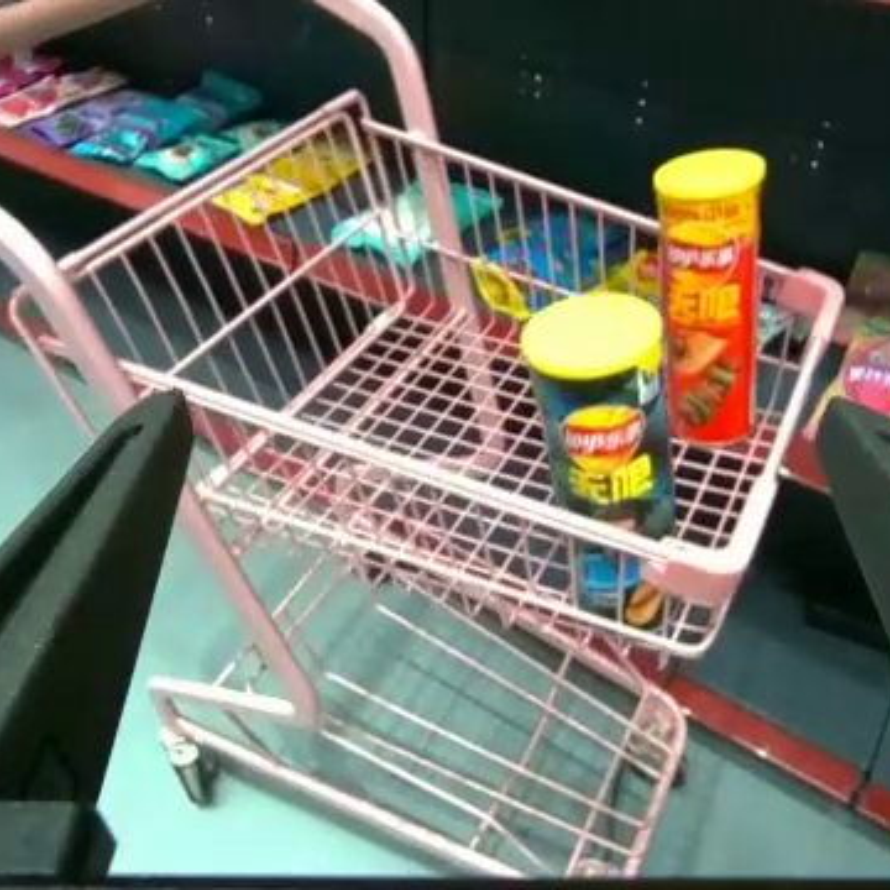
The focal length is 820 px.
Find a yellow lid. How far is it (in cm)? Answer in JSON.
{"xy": [594, 334], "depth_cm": 39.2}
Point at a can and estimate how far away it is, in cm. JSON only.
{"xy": [710, 181], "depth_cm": 50.5}
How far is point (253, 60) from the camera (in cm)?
128.7
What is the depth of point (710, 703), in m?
1.027
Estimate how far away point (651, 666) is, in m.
1.065
